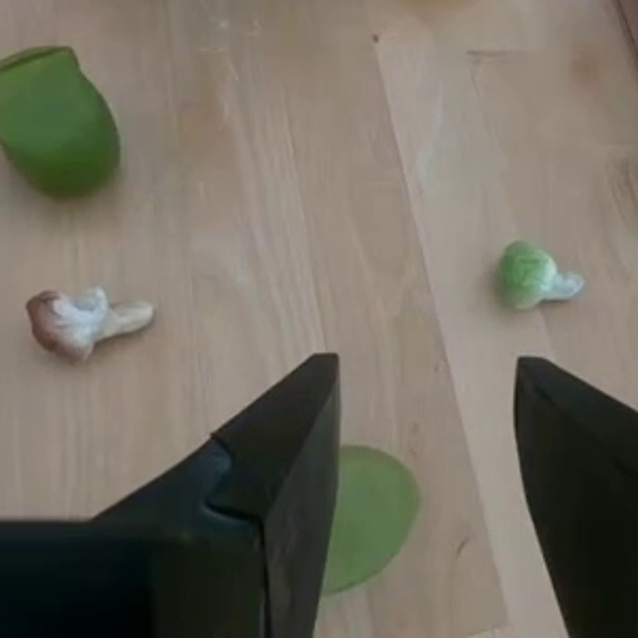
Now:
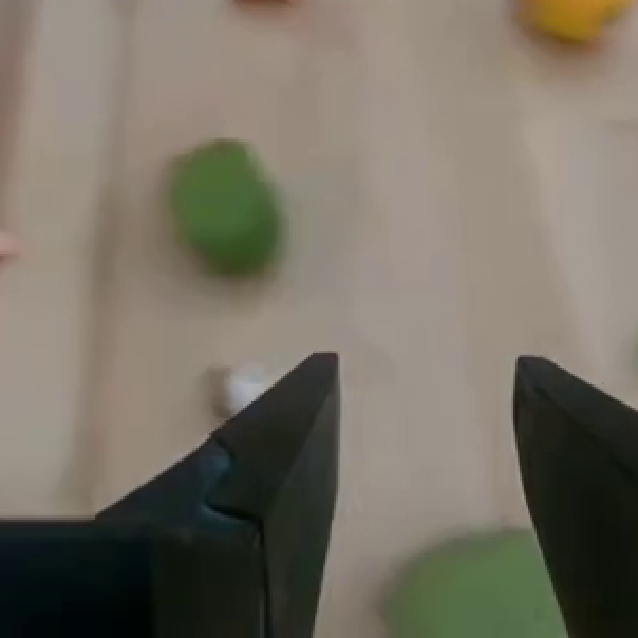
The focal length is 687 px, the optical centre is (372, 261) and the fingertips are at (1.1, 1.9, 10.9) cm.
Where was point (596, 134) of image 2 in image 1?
[453, 62]
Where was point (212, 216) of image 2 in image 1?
[37, 132]
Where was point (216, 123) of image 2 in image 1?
[46, 29]
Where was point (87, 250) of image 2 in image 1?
out of view
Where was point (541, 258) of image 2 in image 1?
[394, 183]
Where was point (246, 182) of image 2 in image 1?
[79, 96]
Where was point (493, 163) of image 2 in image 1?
[347, 87]
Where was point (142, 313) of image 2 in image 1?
out of view
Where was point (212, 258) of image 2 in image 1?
[36, 178]
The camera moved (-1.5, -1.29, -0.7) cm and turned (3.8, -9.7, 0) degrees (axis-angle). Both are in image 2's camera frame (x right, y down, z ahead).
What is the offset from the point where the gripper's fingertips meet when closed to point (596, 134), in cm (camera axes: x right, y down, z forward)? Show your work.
In image 1: (453, 62)
Lens distortion: small
Without the rotation = (453, 62) rotated by (-3.8, 9.7, 0) degrees = (572, 105)
Shift in y = 105 - 134 = -29 px
Pixels from centre = 105 - 261 = -156 px
Depth = (focal length · move down - pixels from centre · move ahead) / shift = (687 · (-1.29) - (-156) · (-0.7)) / (-29) = (-886.23 - 109.2) / (-29) = -995.43 / (-29) = 34.3 cm
Right of the camera = (x - centre x) · depth / focal length = (596 - 372) · 34.3 / 687 = 11.2 cm
Down from the camera = (y - centre y) · depth / focal length = (134 - 261) · 34.3 / 687 = -6.3 cm
From the fingertips = (right, down, depth) - fingertips = (11.2, -6.3, 34.3) - (1.1, 1.9, 10.9) = (10.1, -8.2, 23.4) cm
Between the fingers? no
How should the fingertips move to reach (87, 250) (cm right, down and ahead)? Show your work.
In image 1: out of view, so can't triangulate
Depth ≈ 28.3 cm
Right of the camera = (x - centre x) · depth / focal length = (87 - 372) · 28.3 / 687 = -11.7 cm
Down from the camera = (y - centre y) · depth / focal length = (250 - 261) · 28.3 / 687 = -0.5 cm
From the fingertips = (right, down, depth) - fingertips = (-11.7, -0.5, 28.3) - (1.1, 1.9, 10.9) = (-12.8, -2.4, 17.4) cm
Between the fingers? no
